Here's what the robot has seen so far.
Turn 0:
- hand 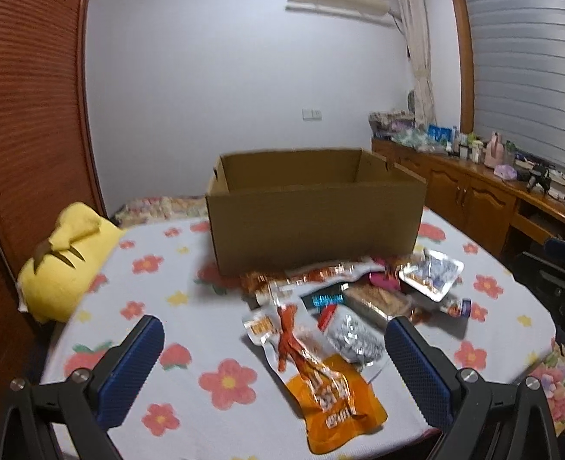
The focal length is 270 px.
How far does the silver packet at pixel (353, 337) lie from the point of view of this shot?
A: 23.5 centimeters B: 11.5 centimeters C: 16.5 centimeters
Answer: A
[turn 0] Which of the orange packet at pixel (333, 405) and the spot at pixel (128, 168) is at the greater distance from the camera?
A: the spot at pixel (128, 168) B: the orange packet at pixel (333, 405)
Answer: A
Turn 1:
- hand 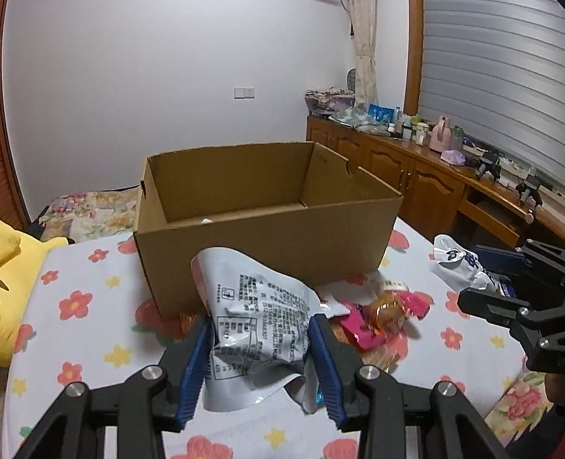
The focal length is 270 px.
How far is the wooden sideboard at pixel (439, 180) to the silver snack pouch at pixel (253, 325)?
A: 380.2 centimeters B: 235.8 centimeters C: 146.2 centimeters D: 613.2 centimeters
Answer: C
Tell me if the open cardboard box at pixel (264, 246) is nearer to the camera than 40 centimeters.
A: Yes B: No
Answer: A
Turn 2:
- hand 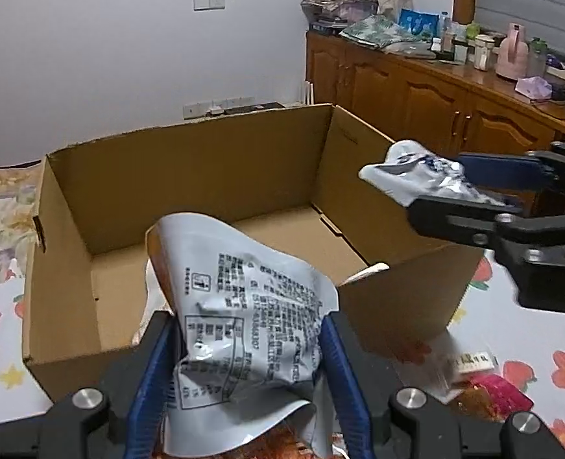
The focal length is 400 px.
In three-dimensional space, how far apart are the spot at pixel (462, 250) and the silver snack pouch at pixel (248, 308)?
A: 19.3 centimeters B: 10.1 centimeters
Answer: A
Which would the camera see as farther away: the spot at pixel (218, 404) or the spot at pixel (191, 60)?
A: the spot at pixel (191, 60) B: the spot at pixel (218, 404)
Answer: A
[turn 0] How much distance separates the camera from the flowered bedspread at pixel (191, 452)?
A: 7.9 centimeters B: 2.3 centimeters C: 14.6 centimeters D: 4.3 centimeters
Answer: C
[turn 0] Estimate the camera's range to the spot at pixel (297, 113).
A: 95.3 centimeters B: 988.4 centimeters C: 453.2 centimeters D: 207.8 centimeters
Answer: D
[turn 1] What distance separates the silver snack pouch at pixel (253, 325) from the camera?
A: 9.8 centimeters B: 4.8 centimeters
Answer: A
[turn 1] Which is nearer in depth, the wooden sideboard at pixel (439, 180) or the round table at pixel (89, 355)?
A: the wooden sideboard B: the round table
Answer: B
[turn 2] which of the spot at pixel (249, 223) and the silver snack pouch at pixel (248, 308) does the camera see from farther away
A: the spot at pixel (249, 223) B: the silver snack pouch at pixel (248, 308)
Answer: A
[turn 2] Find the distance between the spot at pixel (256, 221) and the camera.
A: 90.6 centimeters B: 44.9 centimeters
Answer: B
